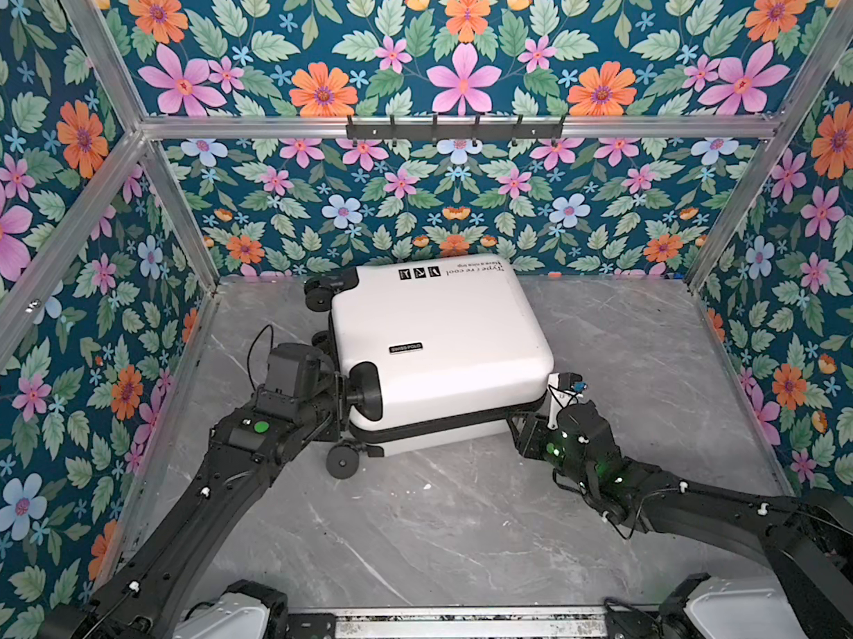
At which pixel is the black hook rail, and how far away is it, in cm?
(391, 131), 93.3 cm
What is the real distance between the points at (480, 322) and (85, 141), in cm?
71.7
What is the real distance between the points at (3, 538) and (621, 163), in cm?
118.8
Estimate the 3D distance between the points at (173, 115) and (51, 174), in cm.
25.6
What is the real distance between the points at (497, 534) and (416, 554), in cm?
14.0
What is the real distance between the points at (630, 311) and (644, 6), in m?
0.607
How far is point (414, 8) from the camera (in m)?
0.802
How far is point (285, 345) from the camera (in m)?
0.645
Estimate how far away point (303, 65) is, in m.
0.865
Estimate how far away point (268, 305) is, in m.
1.169
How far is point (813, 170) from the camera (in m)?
0.892
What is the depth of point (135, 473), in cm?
96.6
